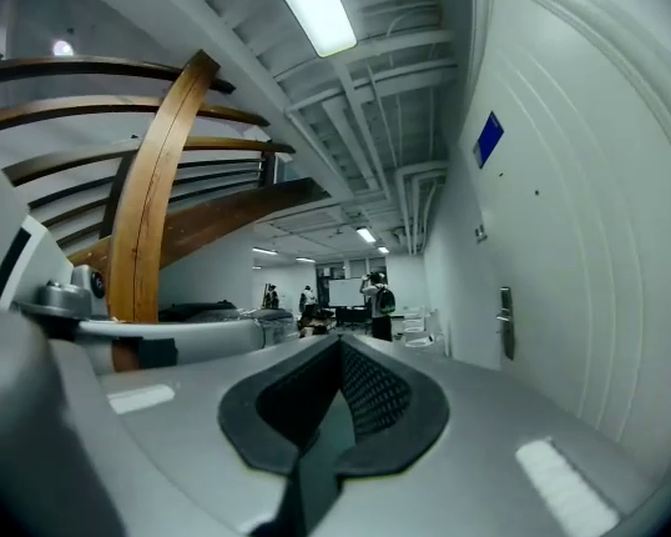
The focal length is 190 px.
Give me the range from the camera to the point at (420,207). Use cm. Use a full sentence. The photo places the point at (420,207) at a depth of 237.7 cm.
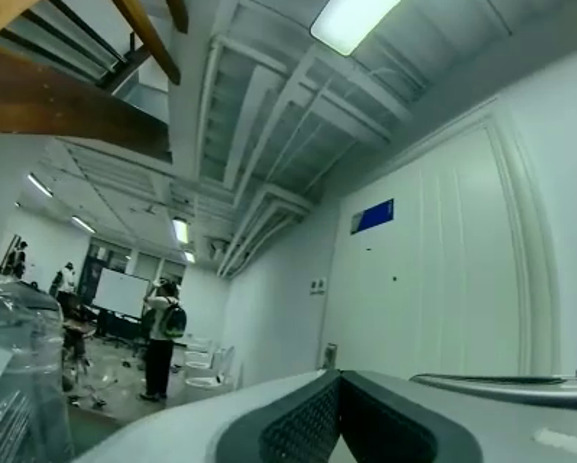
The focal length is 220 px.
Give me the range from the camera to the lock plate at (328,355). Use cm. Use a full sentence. The photo places the lock plate at (328,355) at a depth of 90.3 cm.
